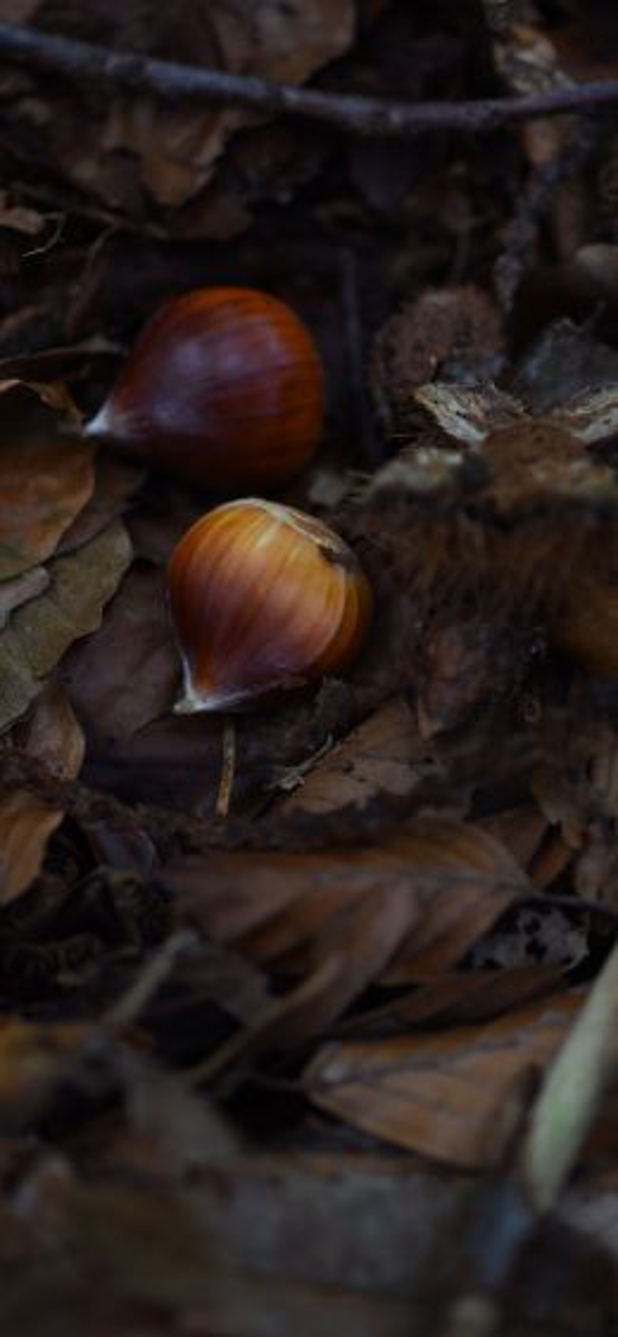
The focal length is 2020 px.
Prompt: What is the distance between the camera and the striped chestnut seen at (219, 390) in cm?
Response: 27.9

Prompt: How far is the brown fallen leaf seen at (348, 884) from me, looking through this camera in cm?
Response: 22.6

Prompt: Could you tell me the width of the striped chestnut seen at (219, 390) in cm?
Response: 2.8

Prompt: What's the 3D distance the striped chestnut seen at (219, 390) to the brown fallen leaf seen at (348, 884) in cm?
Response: 8.4

